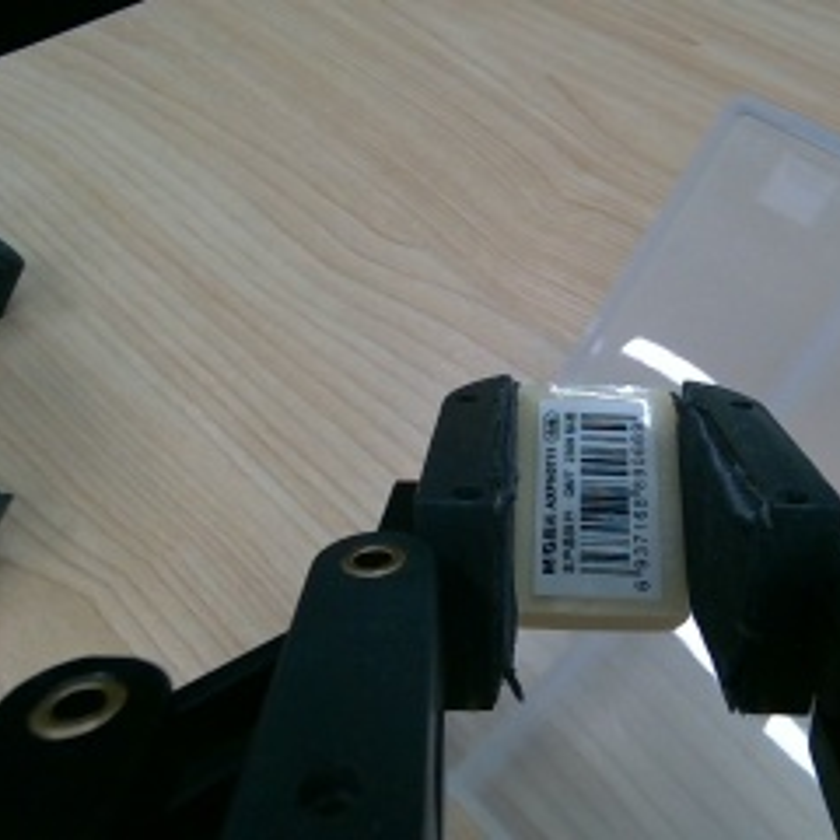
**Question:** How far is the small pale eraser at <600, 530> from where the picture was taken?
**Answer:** The camera is 8.8 cm from the small pale eraser at <600, 530>.

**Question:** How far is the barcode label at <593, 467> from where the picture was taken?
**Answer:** The camera is 9.2 cm from the barcode label at <593, 467>.

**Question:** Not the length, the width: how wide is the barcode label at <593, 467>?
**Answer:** 1.4 cm wide.

